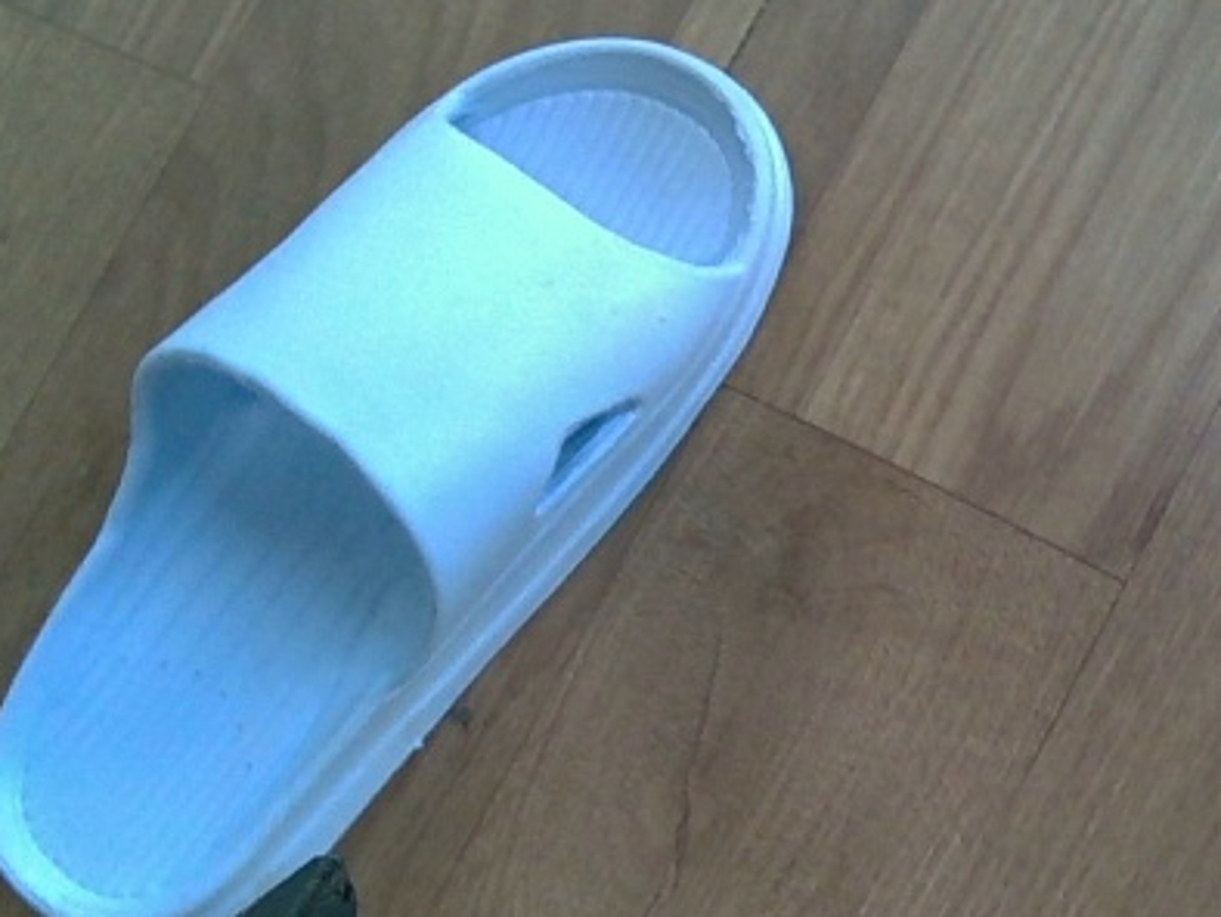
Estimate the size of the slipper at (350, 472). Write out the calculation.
Real size: about 23.9 cm
Edges: (3, 872), (704, 65)
Apparent size = sqrt((704 - 3)^2 + (872 - 65)^2) = 1069 px
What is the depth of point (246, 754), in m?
0.274
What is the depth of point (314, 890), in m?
0.090
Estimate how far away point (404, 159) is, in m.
0.258
